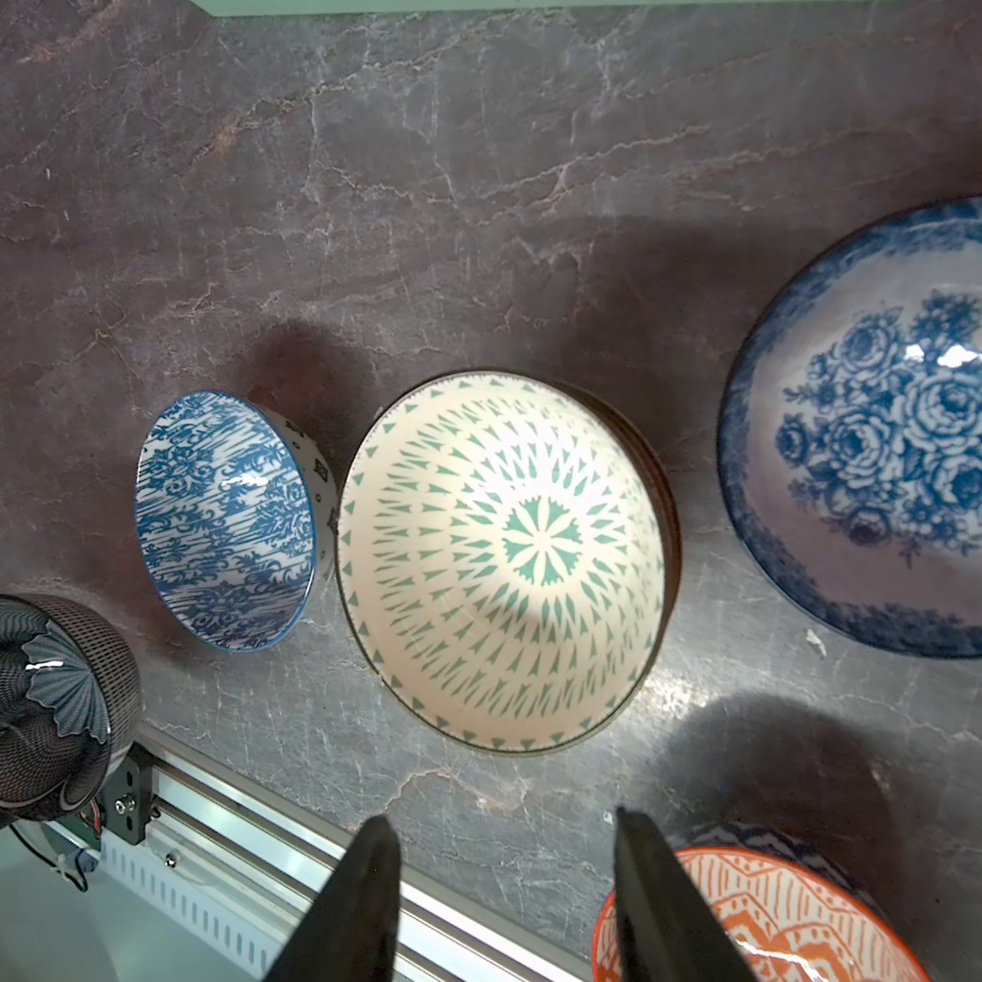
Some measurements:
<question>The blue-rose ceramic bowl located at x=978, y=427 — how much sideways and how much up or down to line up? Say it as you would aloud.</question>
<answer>Sixteen centimetres right, two centimetres up.</answer>
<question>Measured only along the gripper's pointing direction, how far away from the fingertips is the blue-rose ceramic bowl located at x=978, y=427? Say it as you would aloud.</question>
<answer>Thirteen centimetres.</answer>
